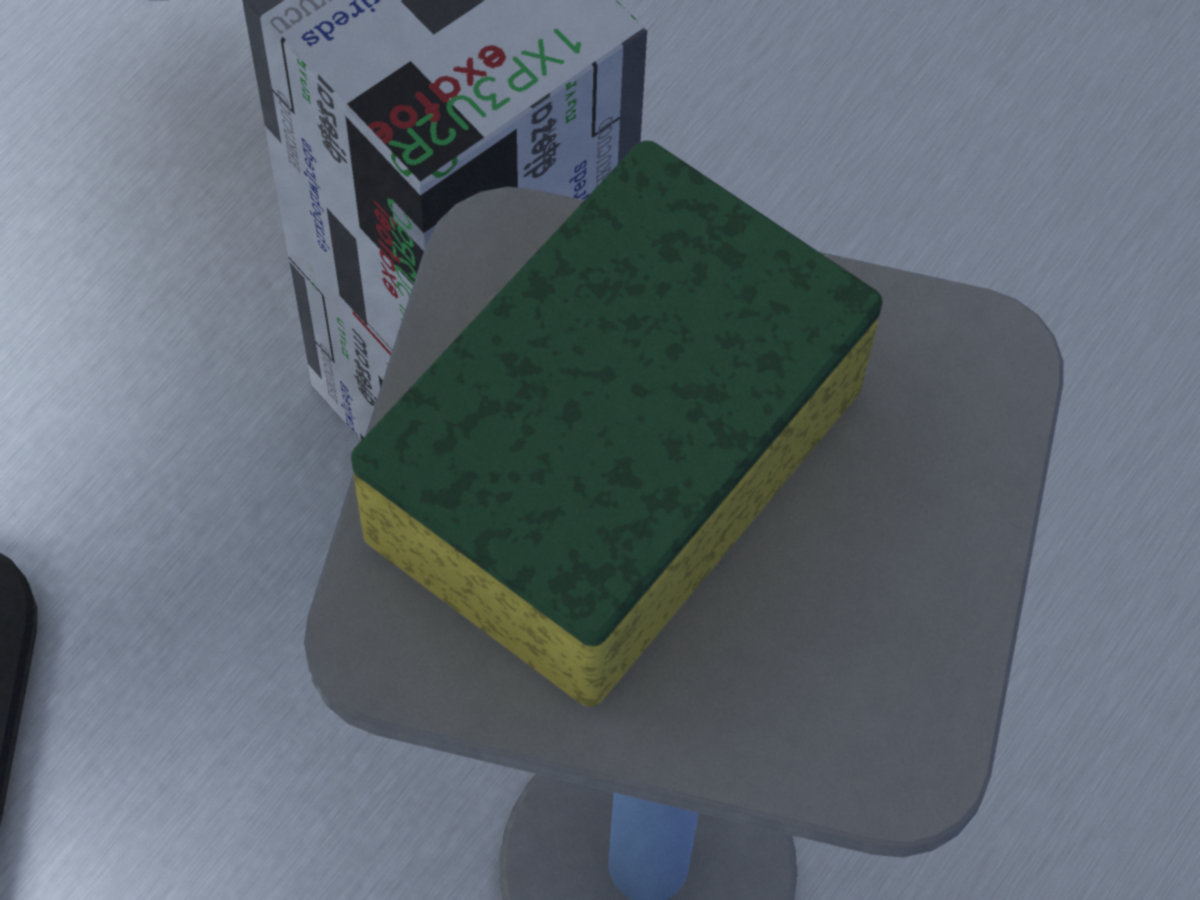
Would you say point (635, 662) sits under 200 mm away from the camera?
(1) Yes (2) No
2
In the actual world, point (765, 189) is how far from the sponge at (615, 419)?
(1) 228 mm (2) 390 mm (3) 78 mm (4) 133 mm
2
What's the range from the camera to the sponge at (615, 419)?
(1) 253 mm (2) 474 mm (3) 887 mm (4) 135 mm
2
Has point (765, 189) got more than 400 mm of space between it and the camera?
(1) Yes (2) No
1
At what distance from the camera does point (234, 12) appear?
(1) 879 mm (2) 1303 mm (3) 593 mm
1
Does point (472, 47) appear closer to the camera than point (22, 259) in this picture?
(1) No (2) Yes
2
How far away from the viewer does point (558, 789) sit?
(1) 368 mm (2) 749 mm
2
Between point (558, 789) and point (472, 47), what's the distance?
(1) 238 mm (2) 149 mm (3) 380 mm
1
